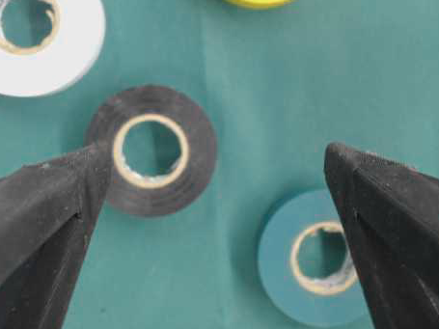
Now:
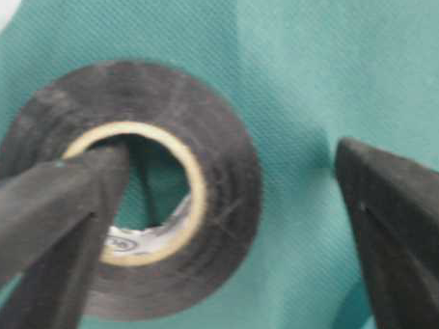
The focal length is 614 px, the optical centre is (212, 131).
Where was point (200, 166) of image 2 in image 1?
[185, 137]
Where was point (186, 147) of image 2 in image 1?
[179, 127]
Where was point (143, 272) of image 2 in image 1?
[157, 191]
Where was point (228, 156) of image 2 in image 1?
[200, 132]
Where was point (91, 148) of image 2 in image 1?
[131, 130]
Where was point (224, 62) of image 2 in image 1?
[199, 88]
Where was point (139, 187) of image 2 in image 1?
[154, 153]
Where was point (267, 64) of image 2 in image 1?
[221, 89]
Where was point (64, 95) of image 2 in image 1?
[120, 101]
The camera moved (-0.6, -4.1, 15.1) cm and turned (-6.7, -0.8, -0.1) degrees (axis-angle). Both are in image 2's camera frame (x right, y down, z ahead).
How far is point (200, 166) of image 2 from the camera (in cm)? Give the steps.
Same point in image 1: (185, 137)
Lens distortion: small
With the camera's turn undone = (185, 137) rotated by (6.7, 0.8, 0.1) degrees = (194, 65)
Shift in y = 65 - 166 = -101 px
Pixels from centre = 65 - 131 = -66 px
Depth = (focal length · move down - pixels from centre · move ahead) / shift = (614 · (-4.1) - (-66) · 15.1) / (-101) = (-2517.4 - (-996.6)) / (-101) = -1520.8 / (-101) = 15.1 cm
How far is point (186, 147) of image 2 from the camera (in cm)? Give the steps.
Same point in image 1: (179, 127)
Lens distortion: small
With the camera's turn undone = (179, 127) rotated by (6.7, 0.8, 0.1) degrees = (187, 55)
Shift in y = 55 - 147 = -92 px
Pixels from centre = 55 - 131 = -76 px
Depth = (focal length · move down - pixels from centre · move ahead) / shift = (614 · (-4.1) - (-76) · 15.1) / (-92) = (-2517.4 - (-1147.6)) / (-92) = -1369.8 / (-92) = 14.9 cm
